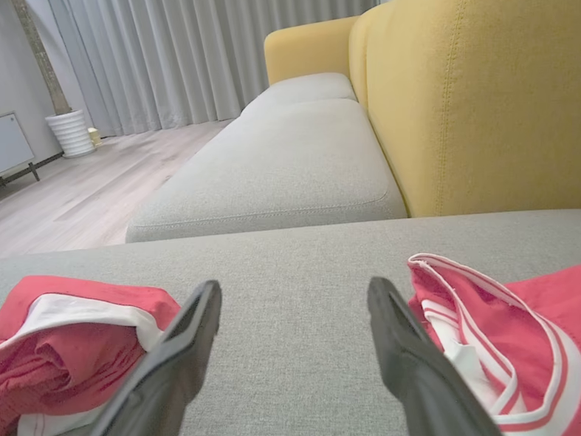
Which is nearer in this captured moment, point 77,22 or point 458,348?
point 458,348

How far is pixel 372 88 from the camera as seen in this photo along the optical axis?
1299 mm

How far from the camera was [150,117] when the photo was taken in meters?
3.979

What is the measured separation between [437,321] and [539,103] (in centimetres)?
40.7

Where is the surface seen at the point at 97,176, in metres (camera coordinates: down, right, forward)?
(-0.288, -1.341, 2.566)

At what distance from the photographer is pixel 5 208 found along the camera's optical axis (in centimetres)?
220.4

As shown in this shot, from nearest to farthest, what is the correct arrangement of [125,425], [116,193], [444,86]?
[125,425] < [444,86] < [116,193]

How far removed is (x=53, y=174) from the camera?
9.445ft

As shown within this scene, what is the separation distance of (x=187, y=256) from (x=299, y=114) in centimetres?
95.4

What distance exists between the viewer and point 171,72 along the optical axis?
377.2 centimetres

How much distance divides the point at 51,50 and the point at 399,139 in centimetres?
395.1

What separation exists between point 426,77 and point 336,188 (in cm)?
23.0

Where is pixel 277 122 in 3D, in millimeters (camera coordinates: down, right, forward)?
(-309, -43, 1233)

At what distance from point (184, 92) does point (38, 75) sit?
1.270m

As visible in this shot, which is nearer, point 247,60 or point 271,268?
point 271,268

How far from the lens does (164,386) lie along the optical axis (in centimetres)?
7.0

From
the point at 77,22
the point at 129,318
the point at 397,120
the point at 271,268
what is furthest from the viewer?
the point at 77,22

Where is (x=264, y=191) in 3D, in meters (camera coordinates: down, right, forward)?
(-0.051, -0.050, 0.714)

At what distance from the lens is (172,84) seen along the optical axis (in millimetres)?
3817

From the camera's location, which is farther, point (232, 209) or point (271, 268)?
point (232, 209)

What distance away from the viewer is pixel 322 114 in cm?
127.2

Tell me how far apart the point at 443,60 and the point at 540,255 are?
30.5 centimetres

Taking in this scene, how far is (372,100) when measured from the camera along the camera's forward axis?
1294 mm
